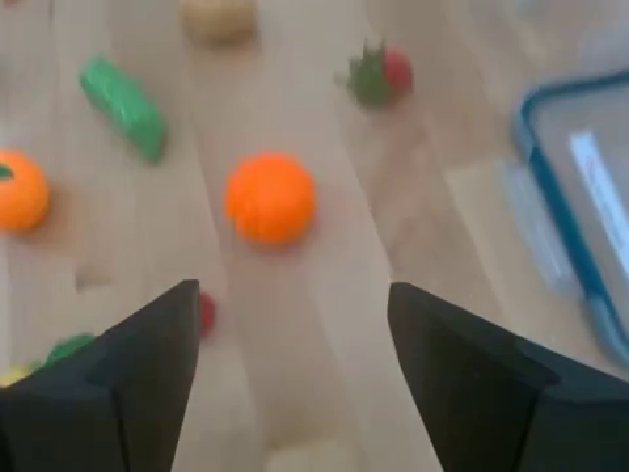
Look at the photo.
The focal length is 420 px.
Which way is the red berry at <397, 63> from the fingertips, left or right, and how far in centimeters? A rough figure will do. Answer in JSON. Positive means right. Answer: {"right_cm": 7}
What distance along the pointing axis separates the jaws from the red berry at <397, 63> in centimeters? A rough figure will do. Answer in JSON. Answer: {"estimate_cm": 18}
